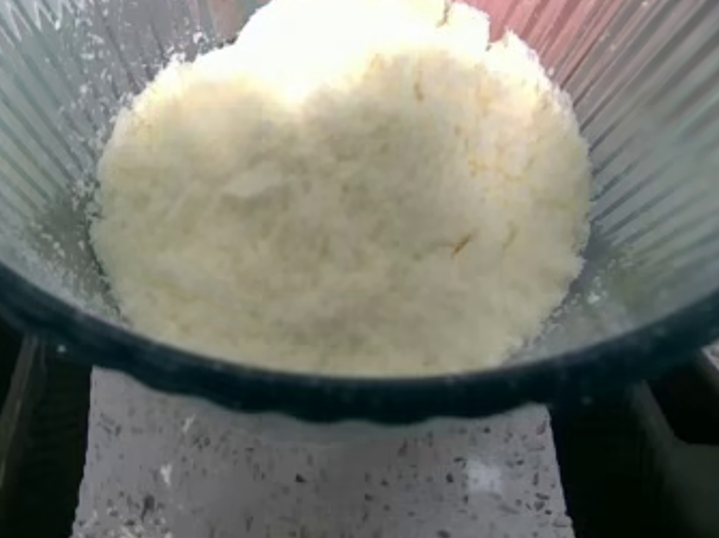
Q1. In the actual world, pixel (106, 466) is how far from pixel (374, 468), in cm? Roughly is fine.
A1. Looks like 10 centimeters.

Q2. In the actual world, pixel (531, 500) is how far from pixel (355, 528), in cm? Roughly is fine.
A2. Looks like 5 centimeters.

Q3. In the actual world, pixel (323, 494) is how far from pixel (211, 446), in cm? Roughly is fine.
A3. Looks like 4 centimeters.

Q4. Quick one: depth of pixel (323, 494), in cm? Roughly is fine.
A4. 23 centimeters, roughly.

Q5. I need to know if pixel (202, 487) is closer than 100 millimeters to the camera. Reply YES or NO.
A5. NO.

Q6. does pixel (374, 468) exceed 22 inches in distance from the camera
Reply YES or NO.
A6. NO.

